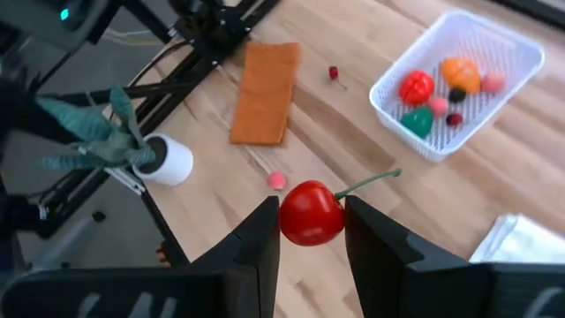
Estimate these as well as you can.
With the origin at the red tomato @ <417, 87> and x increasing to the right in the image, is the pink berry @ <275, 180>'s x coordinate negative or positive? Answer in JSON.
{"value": "negative"}

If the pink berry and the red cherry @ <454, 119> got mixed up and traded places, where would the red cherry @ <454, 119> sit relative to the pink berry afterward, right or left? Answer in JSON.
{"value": "left"}

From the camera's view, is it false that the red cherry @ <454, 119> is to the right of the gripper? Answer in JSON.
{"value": "no"}

